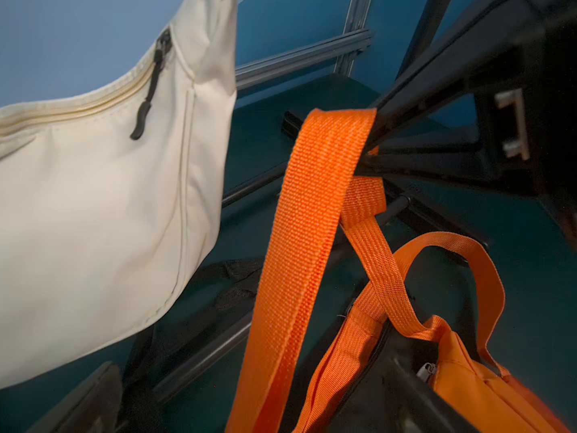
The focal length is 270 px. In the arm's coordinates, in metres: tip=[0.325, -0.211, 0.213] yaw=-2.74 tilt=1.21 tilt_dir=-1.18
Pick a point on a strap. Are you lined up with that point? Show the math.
Strap: at (336, 162)
Going straight down, the gripper lands at: (243, 430)
Error right in the image ~ 0.032 m
Error up in the image ~ 0.052 m
Image right, in the arm's axes = (cos(yaw), sin(yaw)) = (cos(-2.74), sin(-2.74)) = (-0.920, -0.391)
Image up, in the arm's axes = (-sin(yaw), cos(yaw)) = (0.391, -0.920)
Move = error right * image right + error up * image up = 0.032 * (-0.920, -0.391) + 0.052 * (0.391, -0.920) = (-0.009, -0.060) m
Goal = tip + move = (0.325, -0.211) + (-0.009, -0.060) = (0.316, -0.271) m
Length of the move = sqrt((-0.009)**2 + (-0.060)**2) = 0.061 m
Lined up (within 0.02 m)? 0.061 >= 0.02, so no
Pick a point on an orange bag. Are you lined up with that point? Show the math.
Orange bag: at (323, 194)
Going straight down, the gripper lands at: (243, 430)
Error right in the image ~ 0.027 m
Error up in the image ~ 0.046 m
Image right, in the arm's axes = (cos(yaw), sin(yaw)) = (cos(-2.74), sin(-2.74)) = (-0.920, -0.391)
Image up, in the arm's axes = (-sin(yaw), cos(yaw)) = (0.391, -0.920)
Move = error right * image right + error up * image up = 0.027 * (-0.920, -0.391) + 0.046 * (0.391, -0.920) = (-0.007, -0.053) m
Goal = tip + move = (0.325, -0.211) + (-0.007, -0.053) = (0.318, -0.264) m
Length of the move = sqrt((-0.007)**2 + (-0.053)**2) = 0.053 m
Lined up (within 0.02 m)? 0.053 >= 0.02, so no
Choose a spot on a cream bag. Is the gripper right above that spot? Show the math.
Cream bag: at (43, 225)
Going straight down, the gripper lands at: (243, 430)
Error right in the image ~ -0.124 m
Error up in the image ~ 0.079 m
Image right, in the arm's axes = (cos(yaw), sin(yaw)) = (cos(-2.74), sin(-2.74)) = (-0.920, -0.391)
Image up, in the arm's axes = (-sin(yaw), cos(yaw)) = (0.391, -0.920)
Move = error right * image right + error up * image up = -0.124 * (-0.920, -0.391) + 0.079 * (0.391, -0.920) = (0.145, -0.024) m
Goal = tip + move = (0.325, -0.211) + (0.145, -0.024) = (0.470, -0.235) m
Length of the move = sqrt(0.145**2 + (-0.024)**2) = 0.147 m
Lined up (within 0.02 m)? 0.147 >= 0.02, so no
